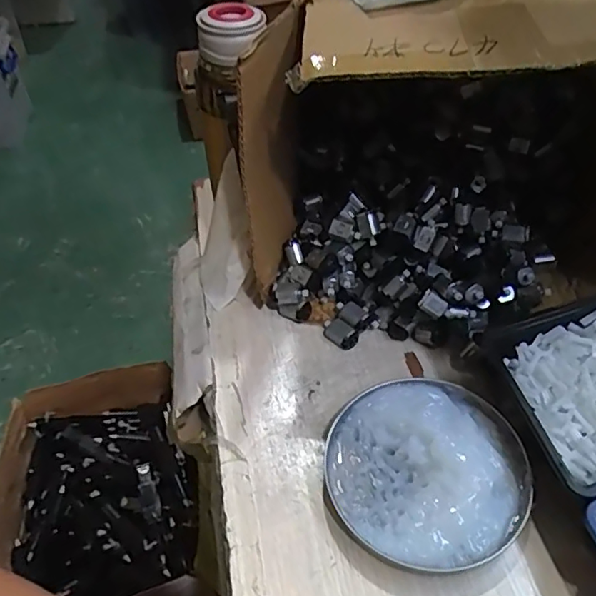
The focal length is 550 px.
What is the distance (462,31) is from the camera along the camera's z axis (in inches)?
15.08

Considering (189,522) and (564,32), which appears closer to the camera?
(564,32)

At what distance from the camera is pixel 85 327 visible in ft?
4.63

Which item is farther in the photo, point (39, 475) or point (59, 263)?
point (59, 263)

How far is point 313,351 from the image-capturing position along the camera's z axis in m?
0.47

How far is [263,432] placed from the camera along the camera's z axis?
42.4cm

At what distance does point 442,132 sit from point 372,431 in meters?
0.31

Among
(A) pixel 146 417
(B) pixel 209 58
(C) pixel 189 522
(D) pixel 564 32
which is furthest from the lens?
(A) pixel 146 417

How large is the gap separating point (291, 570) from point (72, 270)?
1401 mm

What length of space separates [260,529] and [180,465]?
1.453 feet

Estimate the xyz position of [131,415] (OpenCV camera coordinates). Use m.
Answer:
(-0.244, 0.174, 0.833)

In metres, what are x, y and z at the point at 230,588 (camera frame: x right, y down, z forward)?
(-0.042, 0.185, 0.349)

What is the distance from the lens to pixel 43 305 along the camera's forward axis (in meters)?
1.40

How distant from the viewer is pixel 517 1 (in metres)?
0.41

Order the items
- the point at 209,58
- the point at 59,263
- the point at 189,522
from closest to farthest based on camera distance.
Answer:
the point at 209,58 → the point at 189,522 → the point at 59,263

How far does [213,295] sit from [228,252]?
4.4cm

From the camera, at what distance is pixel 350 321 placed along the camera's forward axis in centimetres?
47.7

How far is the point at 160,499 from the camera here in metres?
0.73

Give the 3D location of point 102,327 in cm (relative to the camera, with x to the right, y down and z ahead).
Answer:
(-48.2, 7.7, 141.2)

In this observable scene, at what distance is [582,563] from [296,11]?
1.445 ft

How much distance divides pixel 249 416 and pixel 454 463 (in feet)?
0.53

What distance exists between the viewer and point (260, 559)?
35.8cm

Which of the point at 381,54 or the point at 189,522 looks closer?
the point at 381,54
